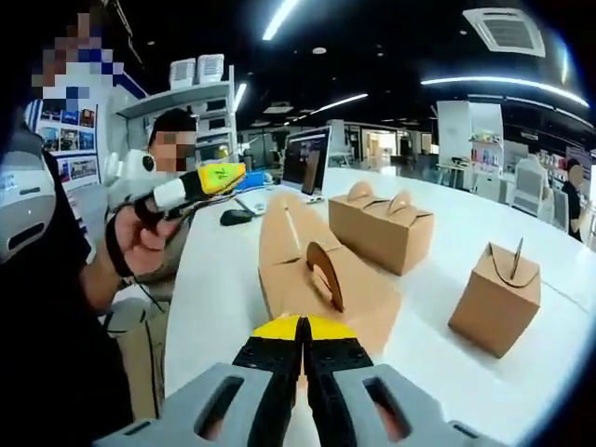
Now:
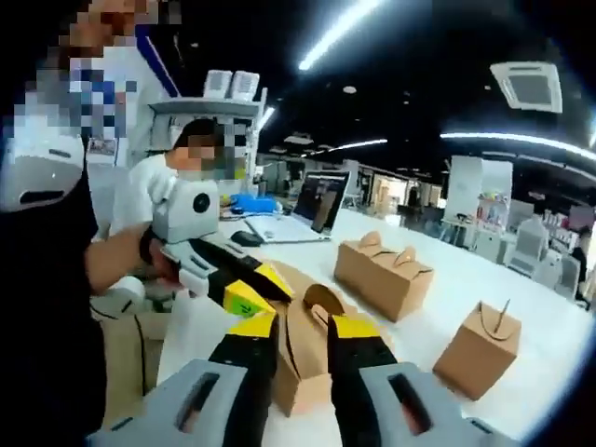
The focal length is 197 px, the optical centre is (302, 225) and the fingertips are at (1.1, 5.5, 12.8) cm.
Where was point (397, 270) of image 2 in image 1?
[392, 218]
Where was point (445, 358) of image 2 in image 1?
[461, 309]
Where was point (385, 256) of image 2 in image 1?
[377, 206]
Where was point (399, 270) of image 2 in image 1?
[394, 218]
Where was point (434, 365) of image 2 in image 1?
[450, 318]
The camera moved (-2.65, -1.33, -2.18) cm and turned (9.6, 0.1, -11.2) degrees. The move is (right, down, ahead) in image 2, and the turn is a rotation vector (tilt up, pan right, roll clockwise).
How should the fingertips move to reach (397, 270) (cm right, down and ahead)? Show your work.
In image 1: (392, 218)
Lens distortion: small
Corrected for the turn = (392, 218) rotated by (-9.6, -0.1, 11.2) degrees = (389, 269)
Parallax in x = 389 − 397 = -8 px, too small to triangulate
Depth ≈ 29.0 cm
Right of the camera ≈ 15.5 cm
Down from the camera ≈ 7.5 cm
From the fingertips = (right, down, depth) − fingertips = (15.5, 7.5, 29.0) − (1.1, 5.5, 12.8) = (14.4, 2.0, 16.2) cm
Between the fingers? no
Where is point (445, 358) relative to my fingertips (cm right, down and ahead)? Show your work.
In image 1: (461, 309)
Lens distortion: too large to triangulate
Depth ≈ 15.3 cm
Right of the camera ≈ 18.0 cm
Down from the camera ≈ 16.7 cm
From the fingertips = (right, down, depth) − fingertips = (18.0, 16.7, 15.3) − (1.1, 5.5, 12.8) = (16.9, 11.2, 2.5) cm
Between the fingers? no
